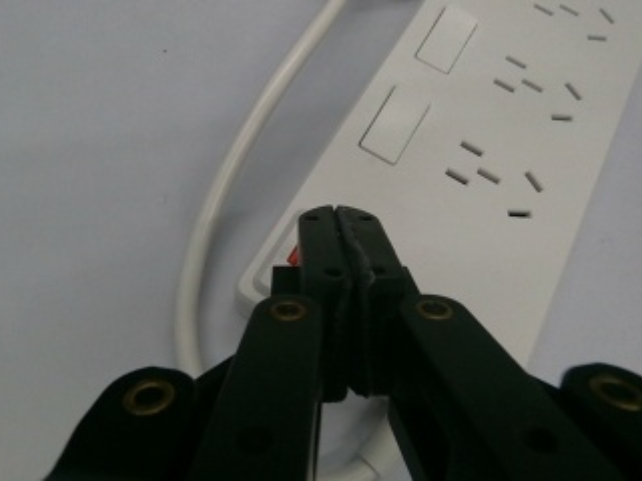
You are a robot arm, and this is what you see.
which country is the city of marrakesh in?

morocco

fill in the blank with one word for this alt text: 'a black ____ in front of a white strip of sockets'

gripper

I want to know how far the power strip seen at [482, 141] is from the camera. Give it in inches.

6.0in

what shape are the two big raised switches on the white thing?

they're rectangular.

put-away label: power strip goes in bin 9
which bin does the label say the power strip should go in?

it should go in bin 9.

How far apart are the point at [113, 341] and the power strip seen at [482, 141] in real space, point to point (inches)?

5.5in

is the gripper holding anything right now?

no, nothing visible

